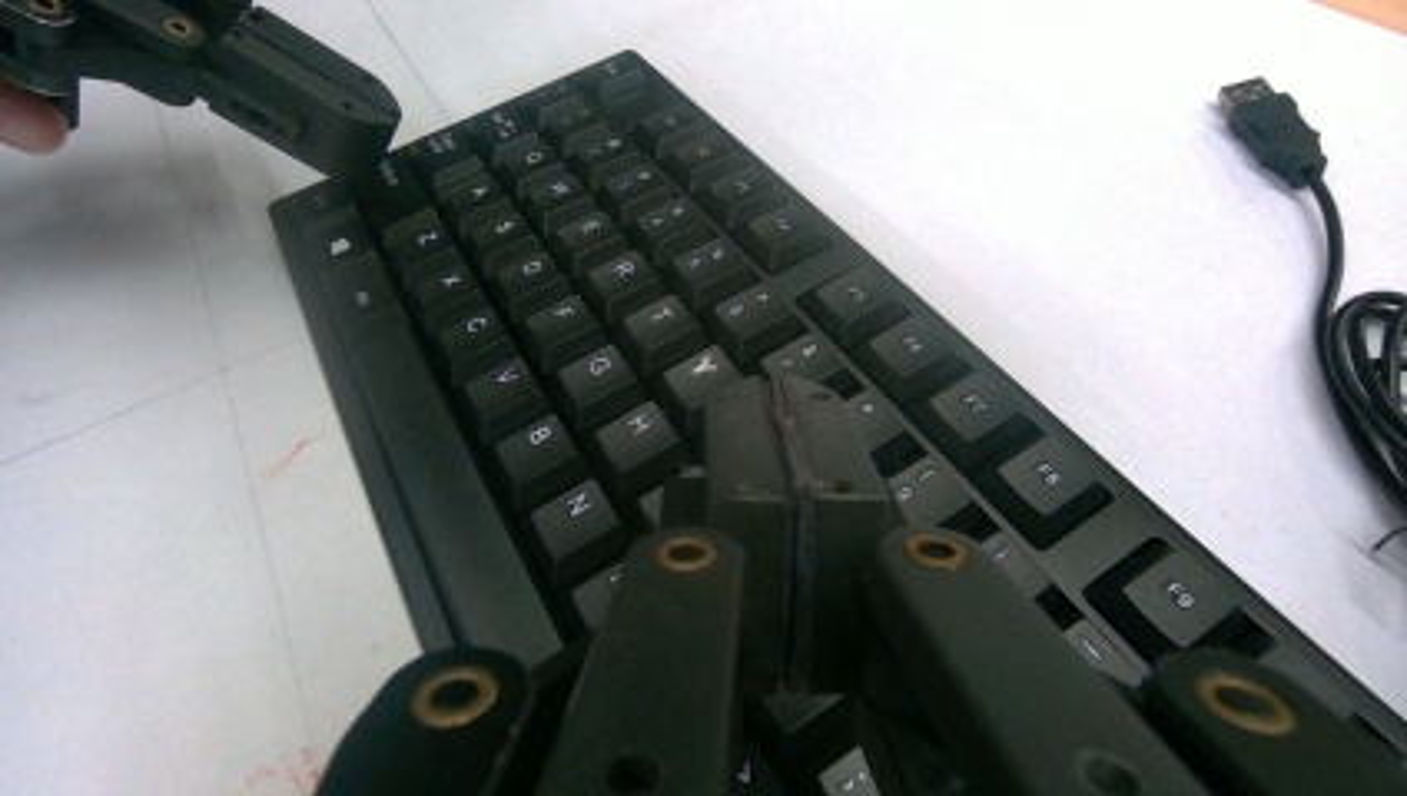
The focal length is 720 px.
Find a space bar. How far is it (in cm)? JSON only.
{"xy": [496, 611], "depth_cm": 13.1}
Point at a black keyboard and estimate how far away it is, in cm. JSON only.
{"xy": [572, 266], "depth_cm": 18.2}
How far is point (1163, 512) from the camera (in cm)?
12.9
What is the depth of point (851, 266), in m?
0.173
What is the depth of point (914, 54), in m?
0.257
